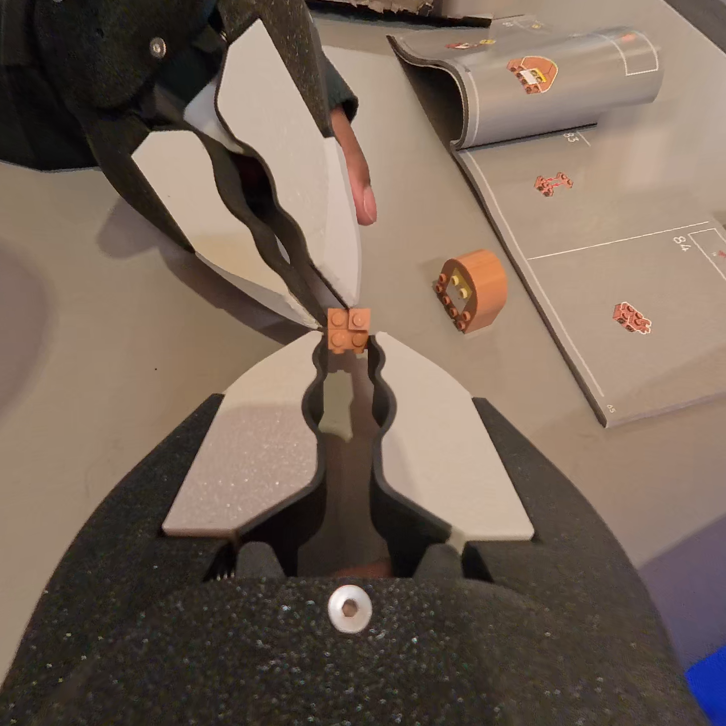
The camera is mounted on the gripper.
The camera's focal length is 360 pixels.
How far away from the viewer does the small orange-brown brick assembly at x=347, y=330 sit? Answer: 14.1 centimeters
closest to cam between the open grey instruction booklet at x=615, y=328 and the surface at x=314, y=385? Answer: The surface at x=314, y=385
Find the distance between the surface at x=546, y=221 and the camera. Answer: 21.3 centimeters
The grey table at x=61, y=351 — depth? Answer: 17.3 centimeters
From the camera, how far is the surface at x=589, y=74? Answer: 21.8 centimeters
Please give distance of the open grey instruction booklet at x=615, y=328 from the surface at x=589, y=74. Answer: 15.7 centimeters
